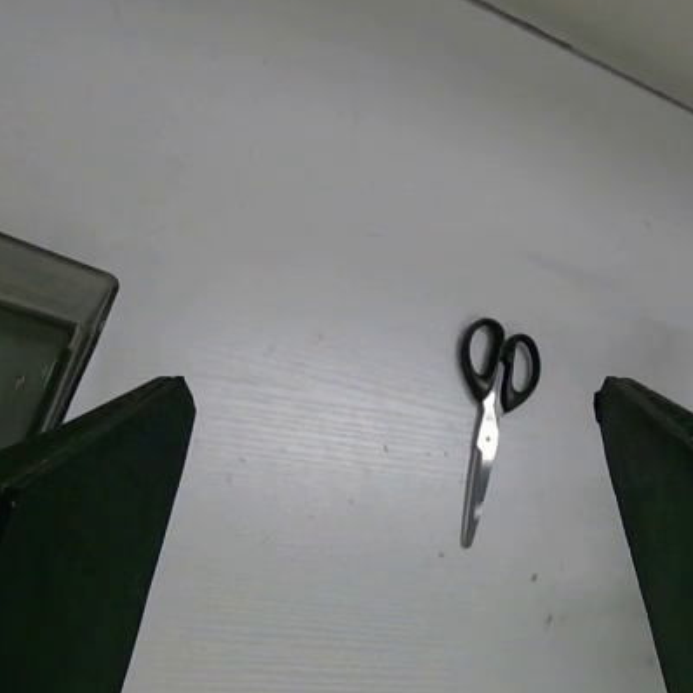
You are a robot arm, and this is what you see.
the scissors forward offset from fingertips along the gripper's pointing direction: 185 mm
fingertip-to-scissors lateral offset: Right by 53 mm
